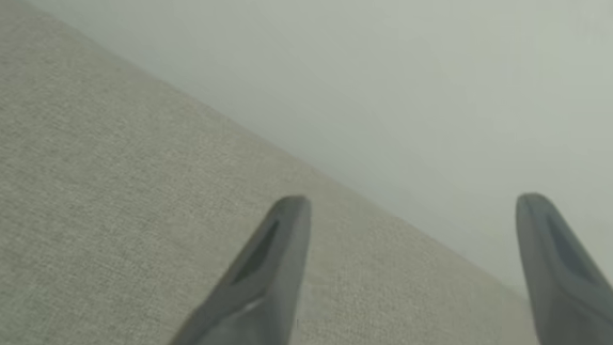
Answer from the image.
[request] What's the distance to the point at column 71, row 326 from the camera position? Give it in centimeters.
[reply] 24.1 cm
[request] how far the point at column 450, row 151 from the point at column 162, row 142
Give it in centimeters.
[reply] 39.0 cm
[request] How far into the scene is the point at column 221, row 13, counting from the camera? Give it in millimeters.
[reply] 597 mm
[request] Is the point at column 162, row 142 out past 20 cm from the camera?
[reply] yep
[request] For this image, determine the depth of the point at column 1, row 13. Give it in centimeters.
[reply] 40.3 cm
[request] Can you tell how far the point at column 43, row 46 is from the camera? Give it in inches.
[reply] 15.6 in
